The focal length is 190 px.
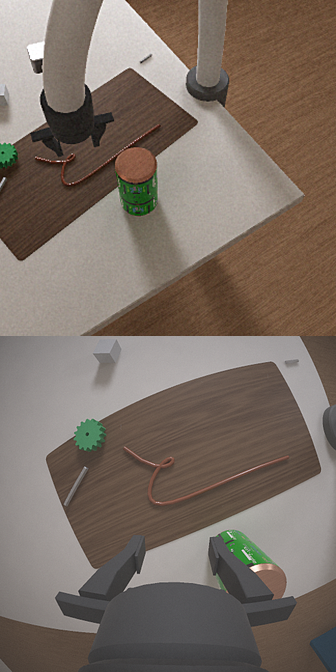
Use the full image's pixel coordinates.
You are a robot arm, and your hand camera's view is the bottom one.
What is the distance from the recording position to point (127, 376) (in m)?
0.24

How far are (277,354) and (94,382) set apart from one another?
320 millimetres

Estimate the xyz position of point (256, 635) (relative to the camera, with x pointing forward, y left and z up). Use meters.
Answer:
(1.172, -0.734, -1.121)

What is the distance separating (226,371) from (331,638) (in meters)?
2.44

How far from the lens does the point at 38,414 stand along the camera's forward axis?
0.26m

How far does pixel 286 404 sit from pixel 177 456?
20.1 centimetres

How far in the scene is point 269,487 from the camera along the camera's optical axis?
248 mm

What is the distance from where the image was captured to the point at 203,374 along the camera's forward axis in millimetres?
230

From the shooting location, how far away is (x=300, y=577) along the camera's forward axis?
266 mm

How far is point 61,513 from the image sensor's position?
0.907 ft

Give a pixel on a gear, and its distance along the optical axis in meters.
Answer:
[89,435], 0.237 meters

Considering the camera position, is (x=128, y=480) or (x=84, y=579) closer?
(x=128, y=480)

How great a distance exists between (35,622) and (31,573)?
17.3 centimetres

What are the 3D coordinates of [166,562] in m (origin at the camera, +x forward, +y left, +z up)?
(0.275, 0.003, -0.089)

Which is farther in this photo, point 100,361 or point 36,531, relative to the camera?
point 36,531

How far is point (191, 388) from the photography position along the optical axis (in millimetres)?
234

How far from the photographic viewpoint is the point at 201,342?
0.22 meters
